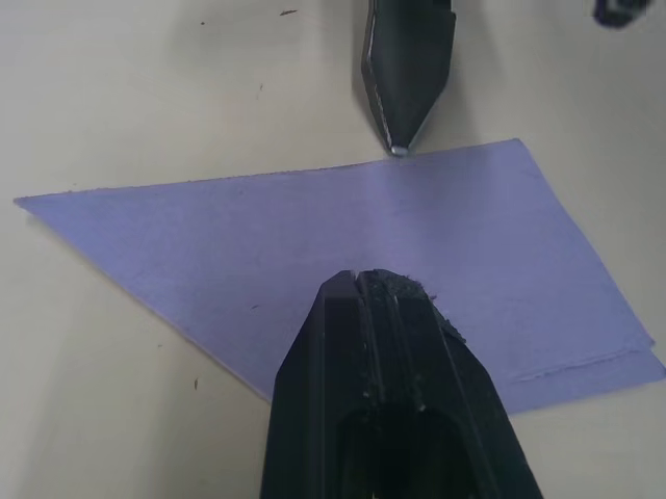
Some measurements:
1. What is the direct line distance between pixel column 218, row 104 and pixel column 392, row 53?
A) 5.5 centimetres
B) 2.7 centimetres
A)
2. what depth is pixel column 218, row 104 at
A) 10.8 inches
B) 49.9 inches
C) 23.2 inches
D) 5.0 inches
D)
